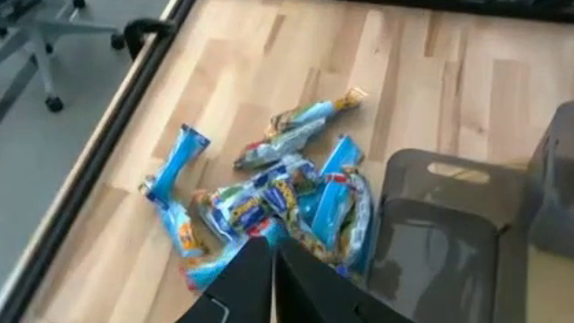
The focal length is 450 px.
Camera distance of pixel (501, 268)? Looks like 466 mm.
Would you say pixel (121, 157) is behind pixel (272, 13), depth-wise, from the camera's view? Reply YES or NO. NO
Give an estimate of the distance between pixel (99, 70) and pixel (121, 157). The distance is about 1446 mm.
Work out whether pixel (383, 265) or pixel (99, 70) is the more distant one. Pixel (99, 70) is more distant.
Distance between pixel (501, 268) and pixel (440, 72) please Roughly 273 mm in a straight line.
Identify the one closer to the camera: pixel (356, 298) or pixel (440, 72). Pixel (356, 298), by the look of it.
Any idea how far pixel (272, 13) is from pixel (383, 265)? I get 422 mm.
